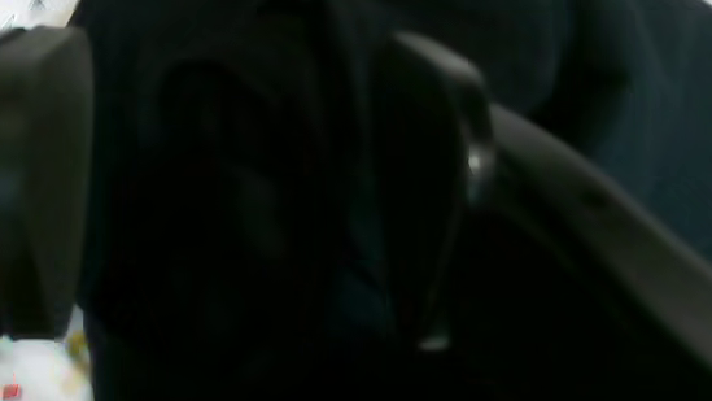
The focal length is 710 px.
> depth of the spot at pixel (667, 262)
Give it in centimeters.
7.5 centimeters
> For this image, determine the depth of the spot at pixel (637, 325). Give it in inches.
2.7 inches
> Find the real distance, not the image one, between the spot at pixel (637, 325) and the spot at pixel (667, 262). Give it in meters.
0.010 meters
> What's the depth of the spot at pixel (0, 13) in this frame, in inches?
10.7 inches
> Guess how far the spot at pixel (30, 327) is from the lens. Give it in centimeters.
9.3 centimeters
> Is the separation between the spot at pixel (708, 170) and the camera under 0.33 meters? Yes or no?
Yes
